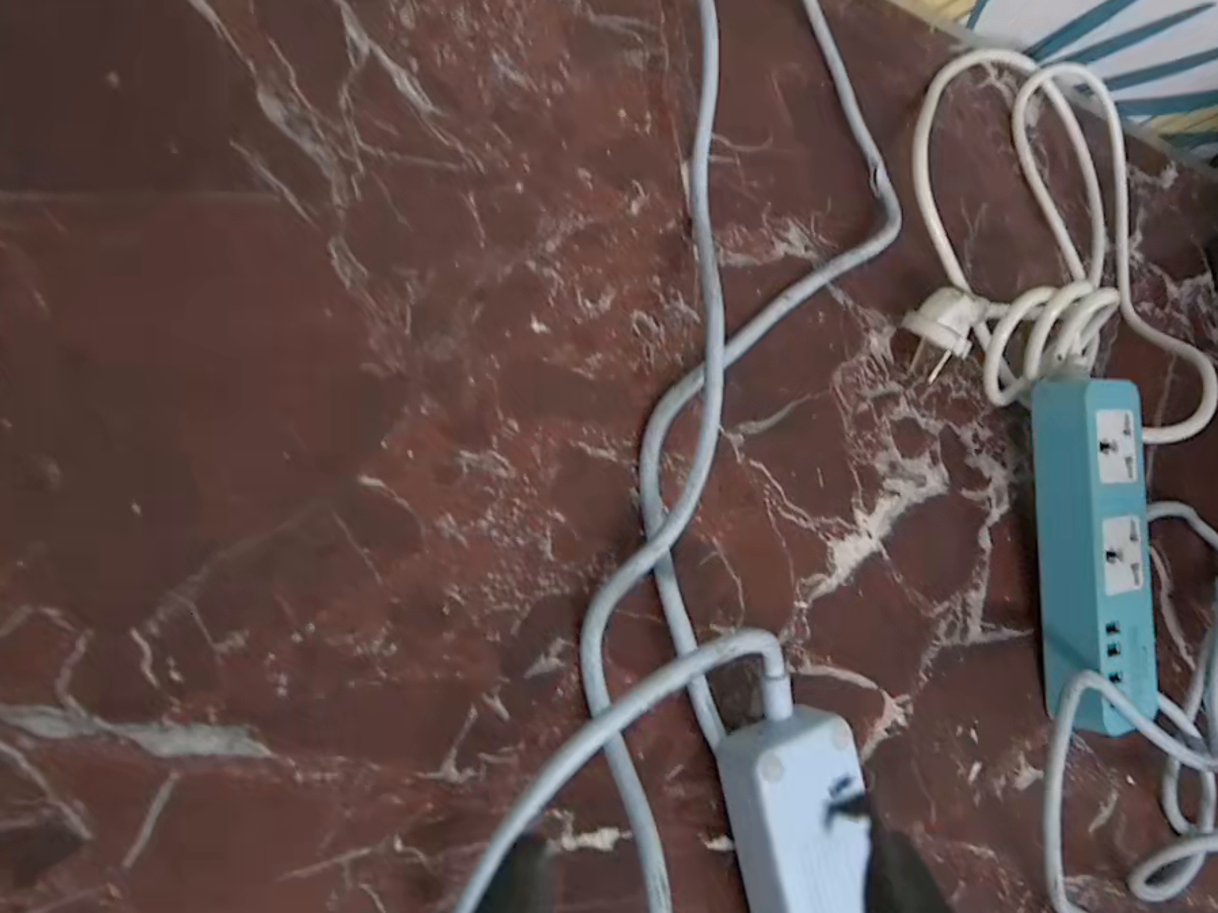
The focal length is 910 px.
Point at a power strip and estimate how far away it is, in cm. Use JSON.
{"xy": [1091, 498], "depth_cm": 44.1}
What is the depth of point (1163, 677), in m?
0.524
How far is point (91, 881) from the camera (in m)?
0.226
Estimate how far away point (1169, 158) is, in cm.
71.4
